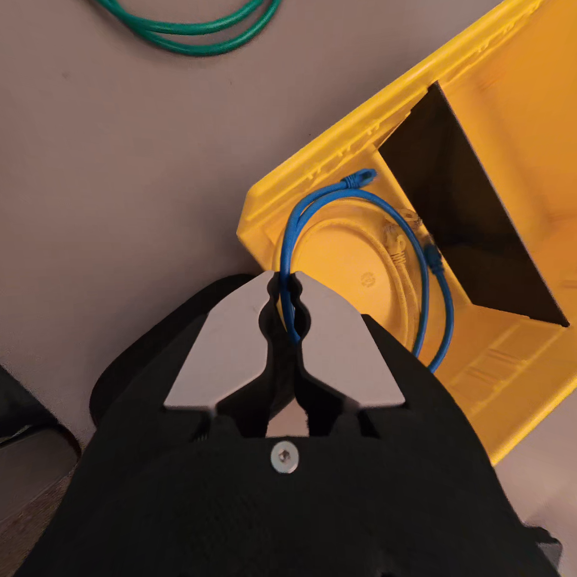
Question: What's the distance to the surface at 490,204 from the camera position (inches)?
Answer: 6.6

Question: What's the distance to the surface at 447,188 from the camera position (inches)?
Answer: 7.5

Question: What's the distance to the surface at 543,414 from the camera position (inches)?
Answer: 6.0

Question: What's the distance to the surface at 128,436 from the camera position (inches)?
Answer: 2.3

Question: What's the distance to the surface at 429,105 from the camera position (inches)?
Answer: 6.3

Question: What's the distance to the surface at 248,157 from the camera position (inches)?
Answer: 8.3

